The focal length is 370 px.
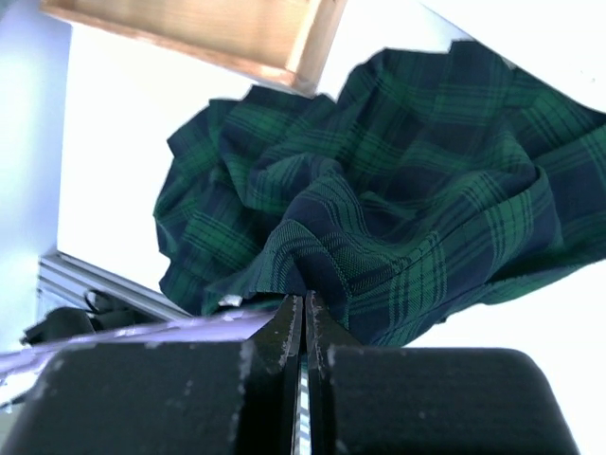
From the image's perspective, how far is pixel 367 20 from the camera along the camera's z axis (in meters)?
0.416

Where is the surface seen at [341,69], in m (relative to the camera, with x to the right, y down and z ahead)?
(0.049, -0.197, 0.435)

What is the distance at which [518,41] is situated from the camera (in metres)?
0.278

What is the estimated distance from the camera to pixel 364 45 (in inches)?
16.55

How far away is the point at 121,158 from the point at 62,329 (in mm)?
293

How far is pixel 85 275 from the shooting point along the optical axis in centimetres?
69.0

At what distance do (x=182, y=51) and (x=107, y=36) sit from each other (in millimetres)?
273

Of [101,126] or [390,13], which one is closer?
[390,13]

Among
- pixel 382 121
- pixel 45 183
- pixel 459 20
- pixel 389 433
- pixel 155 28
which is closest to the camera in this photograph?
pixel 389 433

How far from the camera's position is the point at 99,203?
0.676 meters

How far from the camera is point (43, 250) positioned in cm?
76.9

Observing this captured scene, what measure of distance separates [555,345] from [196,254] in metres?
0.394

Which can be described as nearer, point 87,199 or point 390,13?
point 390,13

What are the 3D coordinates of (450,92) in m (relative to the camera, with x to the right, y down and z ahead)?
(0.149, -0.141, 0.358)

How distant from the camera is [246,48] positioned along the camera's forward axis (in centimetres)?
47.2

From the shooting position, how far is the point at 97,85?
25.82 inches

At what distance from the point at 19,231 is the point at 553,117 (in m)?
0.891

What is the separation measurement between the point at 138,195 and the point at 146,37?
24.8 centimetres

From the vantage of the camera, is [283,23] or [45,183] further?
[45,183]

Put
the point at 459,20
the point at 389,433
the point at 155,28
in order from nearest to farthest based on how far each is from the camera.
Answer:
the point at 389,433 < the point at 459,20 < the point at 155,28

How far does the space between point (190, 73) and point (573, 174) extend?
19.87 inches

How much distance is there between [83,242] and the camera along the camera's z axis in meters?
0.709

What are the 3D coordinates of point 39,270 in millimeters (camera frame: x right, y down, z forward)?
(-552, 77, 769)
